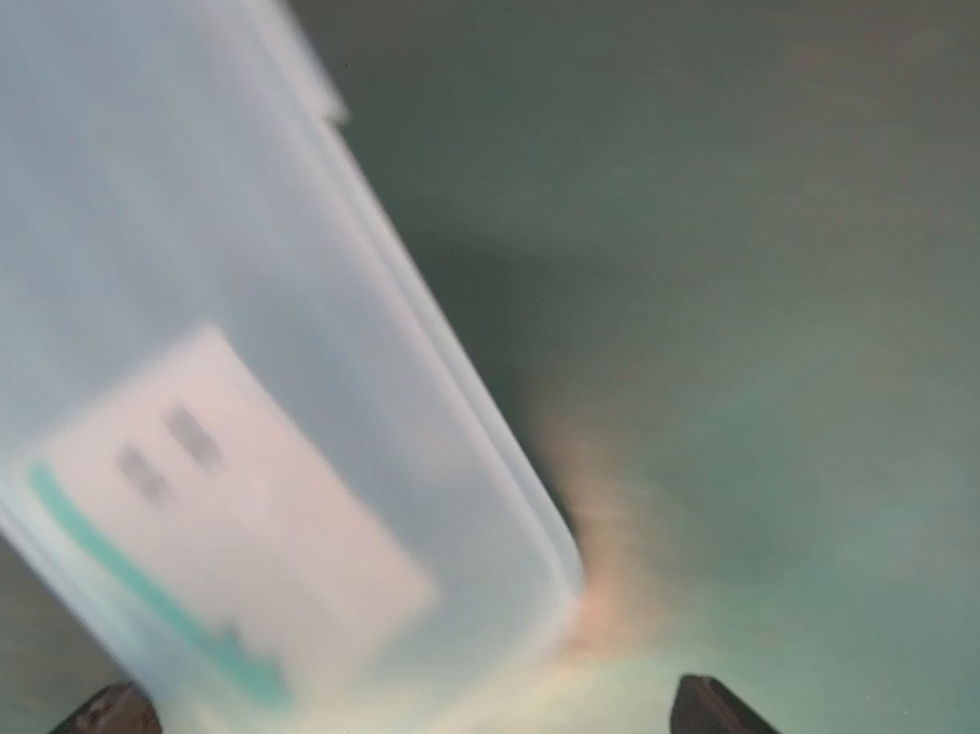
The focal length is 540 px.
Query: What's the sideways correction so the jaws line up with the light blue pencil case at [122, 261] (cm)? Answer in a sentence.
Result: My estimate is 5.0 cm left.
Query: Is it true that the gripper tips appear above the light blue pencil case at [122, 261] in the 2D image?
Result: No.
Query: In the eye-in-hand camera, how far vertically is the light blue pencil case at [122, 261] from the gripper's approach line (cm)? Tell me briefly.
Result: Should be 6.4 cm up.
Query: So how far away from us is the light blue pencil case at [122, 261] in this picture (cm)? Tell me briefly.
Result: Depth: 9.1 cm.
